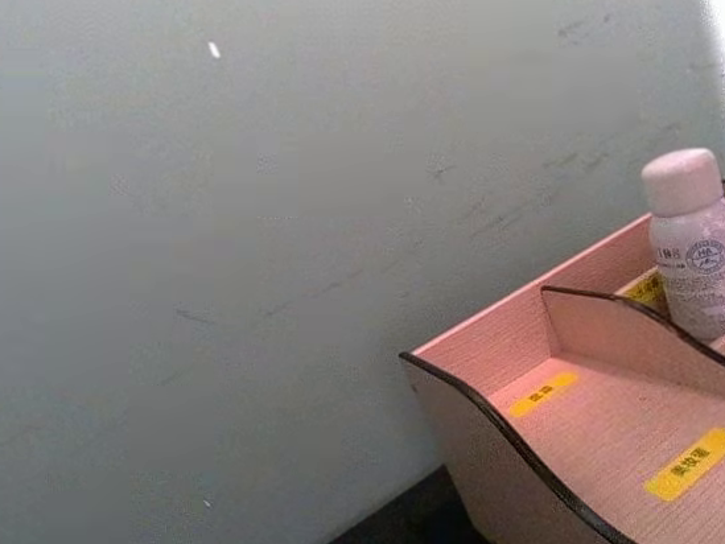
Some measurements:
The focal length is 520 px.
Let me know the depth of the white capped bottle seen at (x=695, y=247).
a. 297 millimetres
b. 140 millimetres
a.
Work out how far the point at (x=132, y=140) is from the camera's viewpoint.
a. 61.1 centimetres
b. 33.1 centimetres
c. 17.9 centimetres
b.
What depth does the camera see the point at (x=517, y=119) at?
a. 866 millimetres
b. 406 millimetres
b.
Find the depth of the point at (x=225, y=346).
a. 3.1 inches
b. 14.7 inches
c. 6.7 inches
b.
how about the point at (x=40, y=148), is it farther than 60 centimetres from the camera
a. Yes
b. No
b.
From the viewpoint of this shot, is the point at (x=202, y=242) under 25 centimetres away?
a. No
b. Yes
a.
